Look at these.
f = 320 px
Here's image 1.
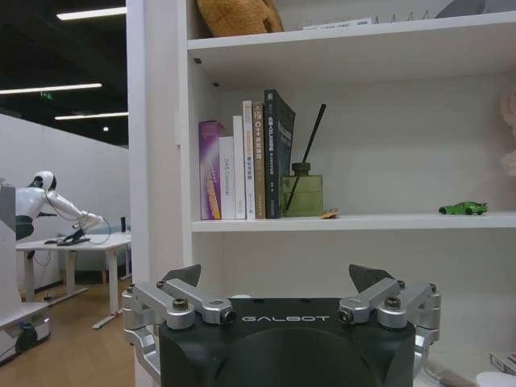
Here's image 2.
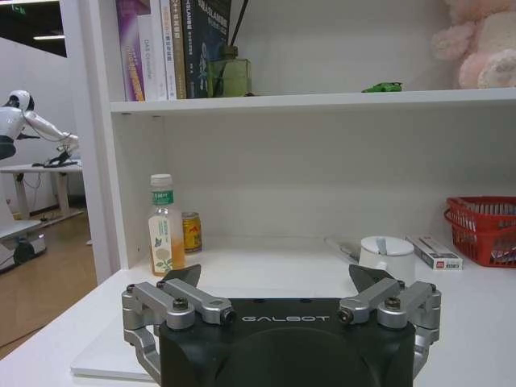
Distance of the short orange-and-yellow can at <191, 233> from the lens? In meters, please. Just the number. 0.74
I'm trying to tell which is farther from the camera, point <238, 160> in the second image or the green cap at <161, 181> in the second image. point <238, 160> in the second image
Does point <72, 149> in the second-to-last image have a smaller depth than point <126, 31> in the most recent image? nope
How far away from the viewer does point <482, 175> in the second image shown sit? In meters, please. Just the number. 0.77
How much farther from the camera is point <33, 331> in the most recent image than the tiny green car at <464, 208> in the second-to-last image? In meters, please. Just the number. 1.12
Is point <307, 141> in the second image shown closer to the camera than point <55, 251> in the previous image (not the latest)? yep
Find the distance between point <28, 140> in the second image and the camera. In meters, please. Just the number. 3.75
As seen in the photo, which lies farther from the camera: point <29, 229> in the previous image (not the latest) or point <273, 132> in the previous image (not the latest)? point <29, 229> in the previous image (not the latest)
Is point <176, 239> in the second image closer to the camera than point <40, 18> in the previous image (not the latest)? yep
